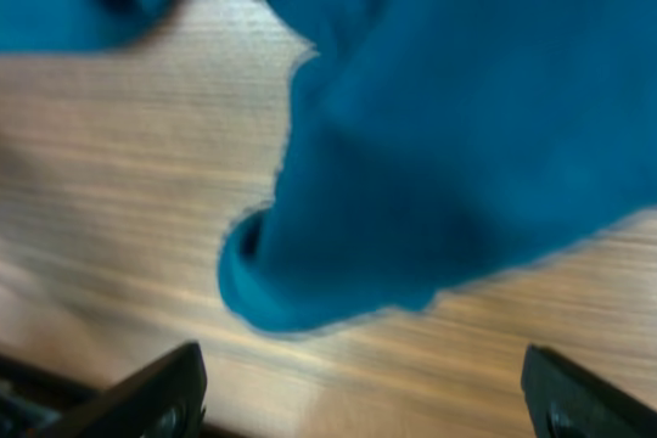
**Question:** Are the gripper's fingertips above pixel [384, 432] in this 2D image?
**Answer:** yes

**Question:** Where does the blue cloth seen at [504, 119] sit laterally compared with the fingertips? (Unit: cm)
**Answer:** right: 3.4

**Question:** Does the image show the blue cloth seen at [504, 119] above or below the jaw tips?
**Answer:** above

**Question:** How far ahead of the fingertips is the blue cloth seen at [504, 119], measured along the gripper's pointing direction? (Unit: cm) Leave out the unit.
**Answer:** 3.2

